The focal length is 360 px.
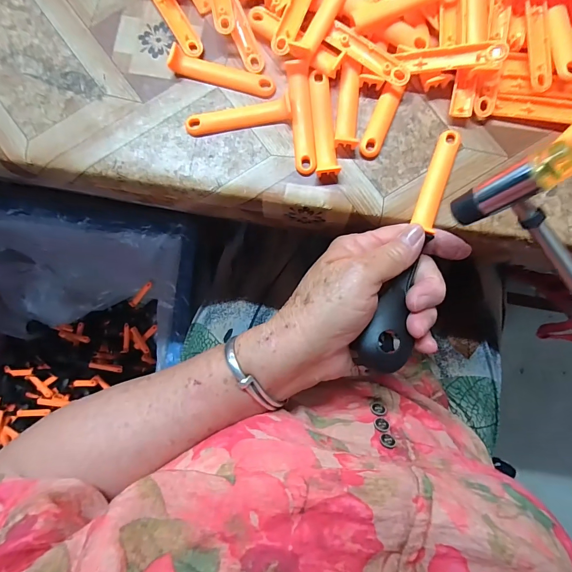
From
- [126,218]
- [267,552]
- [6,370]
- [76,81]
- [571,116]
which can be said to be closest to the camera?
[267,552]

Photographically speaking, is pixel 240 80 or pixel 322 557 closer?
pixel 322 557

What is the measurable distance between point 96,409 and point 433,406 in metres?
0.27

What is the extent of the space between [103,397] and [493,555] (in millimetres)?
242

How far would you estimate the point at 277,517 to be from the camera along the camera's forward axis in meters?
0.17

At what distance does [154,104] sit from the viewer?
0.861 feet

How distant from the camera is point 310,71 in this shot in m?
0.25

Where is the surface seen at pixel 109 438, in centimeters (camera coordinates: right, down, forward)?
(-10.7, 9.2, 21.7)

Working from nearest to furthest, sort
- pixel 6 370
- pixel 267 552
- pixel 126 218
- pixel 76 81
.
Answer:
1. pixel 267 552
2. pixel 76 81
3. pixel 126 218
4. pixel 6 370

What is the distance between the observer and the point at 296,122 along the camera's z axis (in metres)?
0.25

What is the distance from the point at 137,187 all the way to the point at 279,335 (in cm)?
15.7

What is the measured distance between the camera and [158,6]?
0.857 feet

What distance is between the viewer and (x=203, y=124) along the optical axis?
25.5 cm

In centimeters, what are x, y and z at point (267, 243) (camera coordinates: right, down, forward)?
(-2.1, -4.7, 39.9)

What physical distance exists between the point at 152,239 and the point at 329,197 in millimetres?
387

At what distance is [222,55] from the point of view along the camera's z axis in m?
0.26

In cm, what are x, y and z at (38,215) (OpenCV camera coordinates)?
(-39.3, -11.2, 56.7)

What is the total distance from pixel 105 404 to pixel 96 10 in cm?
28.7

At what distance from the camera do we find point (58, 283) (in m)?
0.77

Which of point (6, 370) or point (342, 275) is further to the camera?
point (6, 370)

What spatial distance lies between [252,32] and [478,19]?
15.3 centimetres

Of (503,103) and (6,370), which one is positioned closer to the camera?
(503,103)

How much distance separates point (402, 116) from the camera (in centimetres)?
25.4
